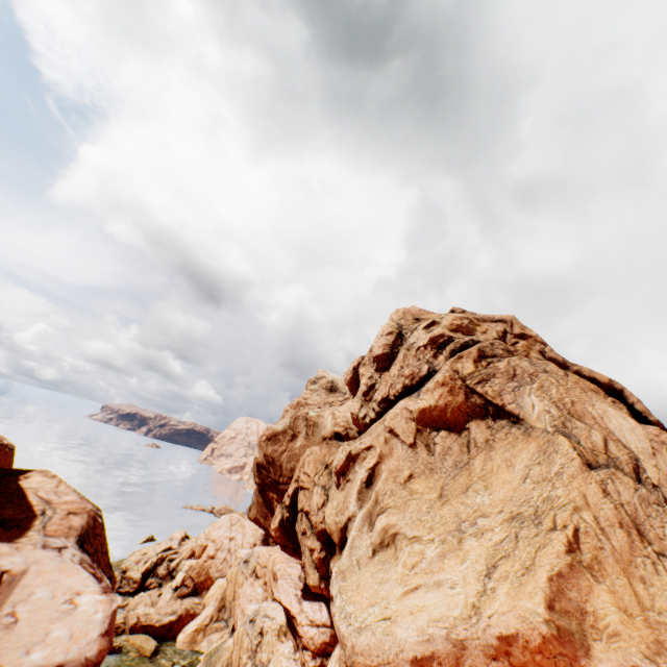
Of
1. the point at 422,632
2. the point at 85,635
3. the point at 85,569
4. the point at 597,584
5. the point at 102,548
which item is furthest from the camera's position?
the point at 102,548

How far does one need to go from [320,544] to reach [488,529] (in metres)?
10.1

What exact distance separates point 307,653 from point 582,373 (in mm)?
29892

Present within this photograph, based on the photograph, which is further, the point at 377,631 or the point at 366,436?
the point at 366,436

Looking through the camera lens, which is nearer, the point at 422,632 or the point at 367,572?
the point at 422,632

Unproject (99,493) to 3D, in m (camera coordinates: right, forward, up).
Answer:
(-53.89, 76.81, -36.85)

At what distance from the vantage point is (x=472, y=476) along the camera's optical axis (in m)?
18.2

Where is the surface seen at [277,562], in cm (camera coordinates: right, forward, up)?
(-491, 2938, -2015)

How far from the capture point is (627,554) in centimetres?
1401

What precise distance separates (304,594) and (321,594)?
1.26m

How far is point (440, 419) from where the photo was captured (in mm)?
21062

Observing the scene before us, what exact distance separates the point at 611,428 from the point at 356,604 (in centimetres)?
1838

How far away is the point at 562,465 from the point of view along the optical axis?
664 inches

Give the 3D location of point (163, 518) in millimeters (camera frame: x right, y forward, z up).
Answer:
(-36787, 72000, -39938)

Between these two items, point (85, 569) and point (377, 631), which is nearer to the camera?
point (377, 631)

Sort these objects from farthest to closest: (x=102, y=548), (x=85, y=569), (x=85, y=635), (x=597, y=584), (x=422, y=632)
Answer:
(x=102, y=548), (x=85, y=569), (x=85, y=635), (x=597, y=584), (x=422, y=632)

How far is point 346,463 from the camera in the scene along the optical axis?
20.0m

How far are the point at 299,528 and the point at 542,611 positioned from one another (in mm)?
15226

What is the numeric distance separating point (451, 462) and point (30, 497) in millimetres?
25680

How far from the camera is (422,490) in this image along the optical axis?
17953 millimetres

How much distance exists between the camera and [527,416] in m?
20.4

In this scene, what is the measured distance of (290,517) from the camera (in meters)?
24.3

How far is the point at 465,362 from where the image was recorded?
22.7m
